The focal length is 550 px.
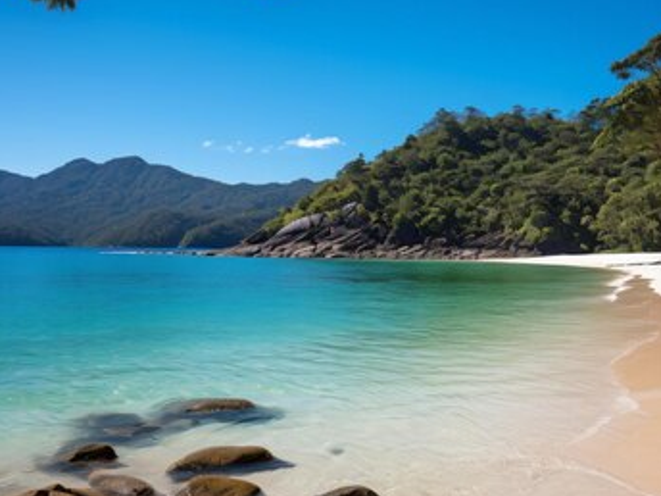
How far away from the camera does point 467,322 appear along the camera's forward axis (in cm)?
1859

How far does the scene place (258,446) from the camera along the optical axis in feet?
23.1

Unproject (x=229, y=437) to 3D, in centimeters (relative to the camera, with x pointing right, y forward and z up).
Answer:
(-143, 791, -272)

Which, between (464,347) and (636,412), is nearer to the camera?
(636,412)

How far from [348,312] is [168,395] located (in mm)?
12823

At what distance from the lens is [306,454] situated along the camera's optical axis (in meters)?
7.06

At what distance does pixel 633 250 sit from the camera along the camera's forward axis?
6504cm

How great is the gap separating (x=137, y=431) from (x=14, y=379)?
18.4 ft

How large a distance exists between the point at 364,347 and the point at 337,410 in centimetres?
578

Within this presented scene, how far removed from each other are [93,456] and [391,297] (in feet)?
76.1

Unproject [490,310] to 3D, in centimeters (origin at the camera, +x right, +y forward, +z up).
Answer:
(636, 2148, -248)

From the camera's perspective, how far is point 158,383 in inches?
460

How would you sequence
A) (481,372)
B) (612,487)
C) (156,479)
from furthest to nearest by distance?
1. (481,372)
2. (156,479)
3. (612,487)

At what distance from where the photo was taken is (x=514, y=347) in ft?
44.1

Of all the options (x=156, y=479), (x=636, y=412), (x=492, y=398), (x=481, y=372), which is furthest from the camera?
(x=481, y=372)

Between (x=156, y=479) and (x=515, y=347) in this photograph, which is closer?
(x=156, y=479)

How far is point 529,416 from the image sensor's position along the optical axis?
790 centimetres

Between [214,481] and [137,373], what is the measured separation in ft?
24.9

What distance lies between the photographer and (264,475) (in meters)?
6.34

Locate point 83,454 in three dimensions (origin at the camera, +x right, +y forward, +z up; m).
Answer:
(-3.14, 7.12, -2.65)

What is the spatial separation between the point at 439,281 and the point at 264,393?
3138cm

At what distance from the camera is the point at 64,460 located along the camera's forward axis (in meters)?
7.16

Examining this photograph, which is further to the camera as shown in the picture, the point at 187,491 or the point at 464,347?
the point at 464,347
